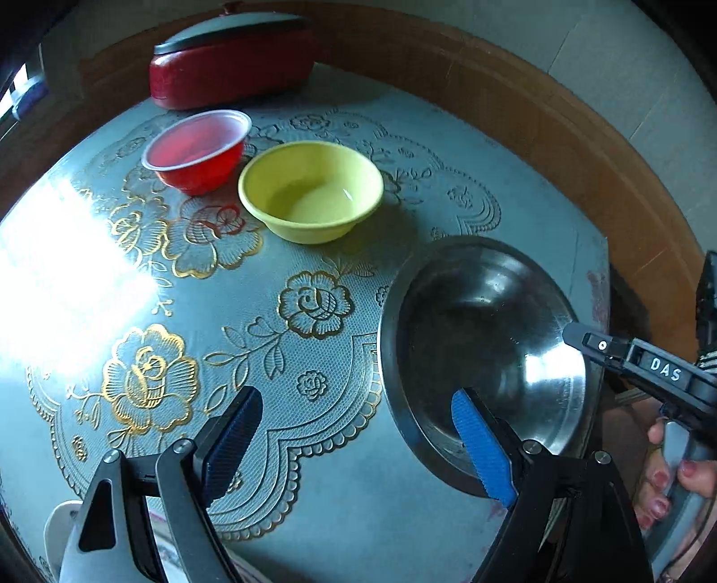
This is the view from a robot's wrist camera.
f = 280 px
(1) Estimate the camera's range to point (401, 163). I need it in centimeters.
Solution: Point (401, 163) has a depth from the camera of 30.5 cm.
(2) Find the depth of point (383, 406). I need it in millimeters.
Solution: Seen from the camera, point (383, 406) lies at a depth of 184 mm.
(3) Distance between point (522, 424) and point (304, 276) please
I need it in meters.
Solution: The straight-line distance between point (522, 424) and point (304, 276) is 0.213 m.
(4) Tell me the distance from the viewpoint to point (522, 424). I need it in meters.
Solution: The distance from the camera to point (522, 424) is 0.179 m.
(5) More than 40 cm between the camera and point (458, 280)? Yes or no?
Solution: no
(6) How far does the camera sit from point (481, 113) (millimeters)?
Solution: From the lens, point (481, 113) is about 845 mm away.
